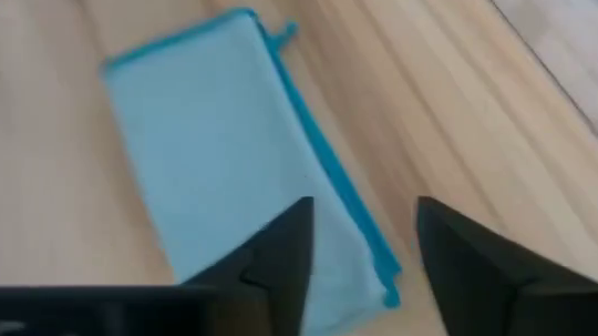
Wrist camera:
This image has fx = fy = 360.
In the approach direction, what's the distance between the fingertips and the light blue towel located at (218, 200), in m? Estimated 0.074 m.
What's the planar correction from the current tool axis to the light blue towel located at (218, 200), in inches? Move 3.0 in left and 1.5 in down.
